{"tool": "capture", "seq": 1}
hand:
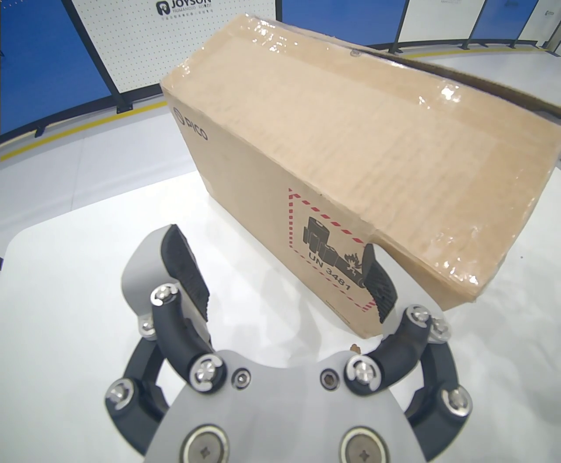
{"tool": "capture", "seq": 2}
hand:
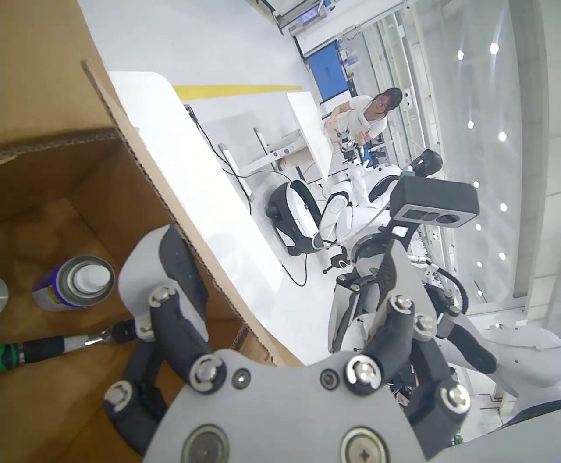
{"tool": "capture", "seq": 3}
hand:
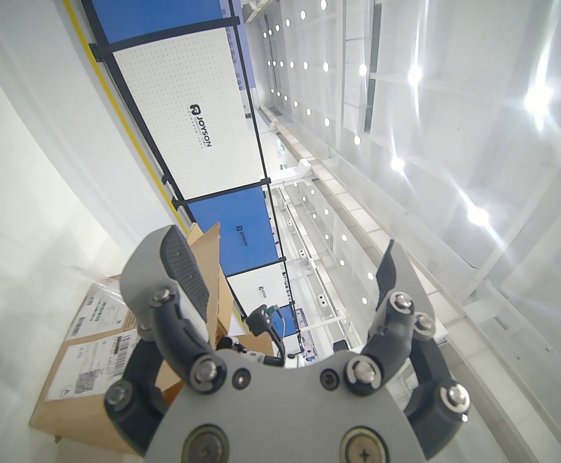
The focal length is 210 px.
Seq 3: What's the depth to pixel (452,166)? Roughly 4115 millimetres
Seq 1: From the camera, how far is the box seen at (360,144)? Roughly 119 millimetres
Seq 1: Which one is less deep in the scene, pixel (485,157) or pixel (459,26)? Pixel (485,157)
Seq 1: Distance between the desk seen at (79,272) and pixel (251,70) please Roughly 331 millimetres
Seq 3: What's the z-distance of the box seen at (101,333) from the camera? Roughly 265 millimetres
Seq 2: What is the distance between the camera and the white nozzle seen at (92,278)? Roughly 159 millimetres
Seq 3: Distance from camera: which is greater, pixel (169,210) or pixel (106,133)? Pixel (169,210)
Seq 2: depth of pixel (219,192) Roughly 506 millimetres
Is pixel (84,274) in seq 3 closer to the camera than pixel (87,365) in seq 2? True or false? False
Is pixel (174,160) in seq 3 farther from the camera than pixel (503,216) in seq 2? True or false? False
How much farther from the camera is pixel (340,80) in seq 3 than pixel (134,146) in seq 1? 4334 millimetres
